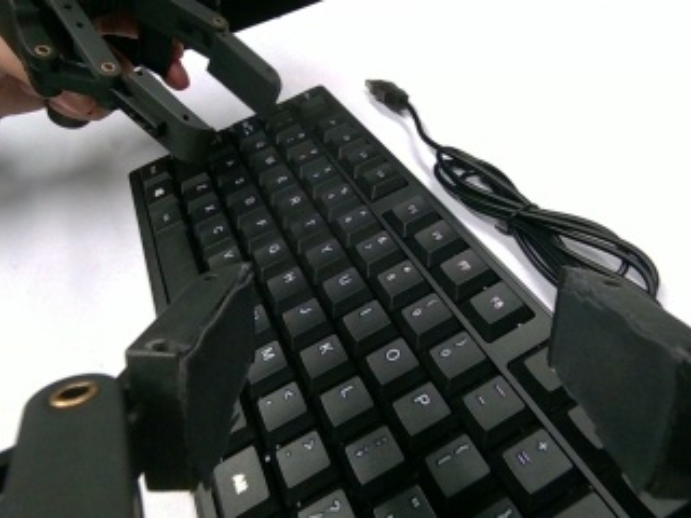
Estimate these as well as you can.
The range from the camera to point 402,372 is 151 mm.
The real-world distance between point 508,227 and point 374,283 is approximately 67 mm.
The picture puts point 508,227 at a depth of 201 mm.
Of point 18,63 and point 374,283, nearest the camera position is point 374,283.
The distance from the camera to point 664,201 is 200 mm.
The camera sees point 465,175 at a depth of 230 mm.
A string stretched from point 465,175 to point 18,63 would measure 218 mm.
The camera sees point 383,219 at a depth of 203 mm.
